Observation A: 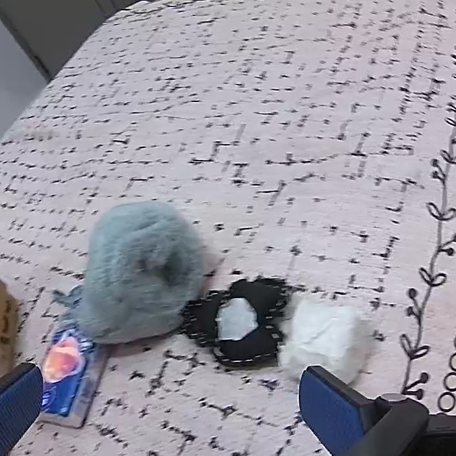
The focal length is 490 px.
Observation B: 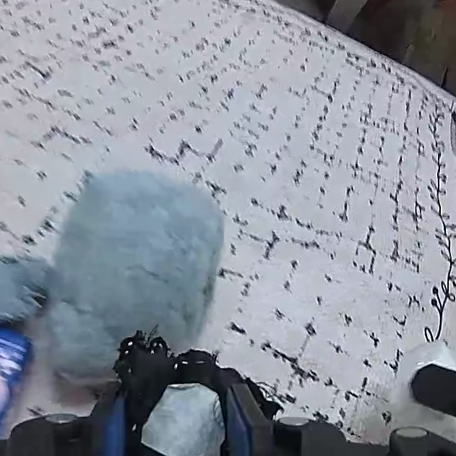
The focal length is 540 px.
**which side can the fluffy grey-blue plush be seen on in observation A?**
left

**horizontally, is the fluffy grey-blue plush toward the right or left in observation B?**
left

